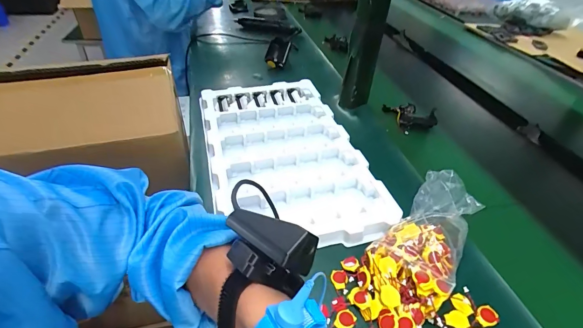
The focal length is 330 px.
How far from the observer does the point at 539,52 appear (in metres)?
0.97

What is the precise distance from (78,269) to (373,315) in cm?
28.1

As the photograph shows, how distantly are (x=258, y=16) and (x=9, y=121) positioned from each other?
2.432 ft

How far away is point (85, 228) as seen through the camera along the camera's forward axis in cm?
26.3

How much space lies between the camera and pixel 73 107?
1.976 ft

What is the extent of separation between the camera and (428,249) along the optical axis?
1.248ft

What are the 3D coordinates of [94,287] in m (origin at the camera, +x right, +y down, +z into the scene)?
(-0.157, 0.099, 0.262)

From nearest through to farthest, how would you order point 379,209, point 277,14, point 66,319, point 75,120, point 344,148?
1. point 66,319
2. point 379,209
3. point 344,148
4. point 75,120
5. point 277,14

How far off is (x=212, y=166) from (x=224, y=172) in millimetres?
25

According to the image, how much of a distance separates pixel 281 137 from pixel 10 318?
1.434ft

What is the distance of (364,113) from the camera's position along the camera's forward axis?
2.122ft

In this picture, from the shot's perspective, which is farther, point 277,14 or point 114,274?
point 277,14

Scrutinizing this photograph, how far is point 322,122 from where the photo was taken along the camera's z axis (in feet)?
2.03

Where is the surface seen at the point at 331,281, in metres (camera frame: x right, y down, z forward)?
(0.047, 0.138, 0.385)

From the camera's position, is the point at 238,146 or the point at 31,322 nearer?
the point at 31,322

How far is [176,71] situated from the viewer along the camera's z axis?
1.20 m

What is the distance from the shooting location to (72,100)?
1.933ft

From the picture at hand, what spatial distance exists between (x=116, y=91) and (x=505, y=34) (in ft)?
3.69

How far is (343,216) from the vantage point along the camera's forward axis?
43.9 cm

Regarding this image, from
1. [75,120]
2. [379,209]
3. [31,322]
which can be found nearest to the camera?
[31,322]

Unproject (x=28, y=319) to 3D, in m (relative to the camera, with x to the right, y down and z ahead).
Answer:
(-0.183, 0.109, 0.228)

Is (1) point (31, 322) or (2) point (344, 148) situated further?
(2) point (344, 148)

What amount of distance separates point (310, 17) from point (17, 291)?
1.15 m
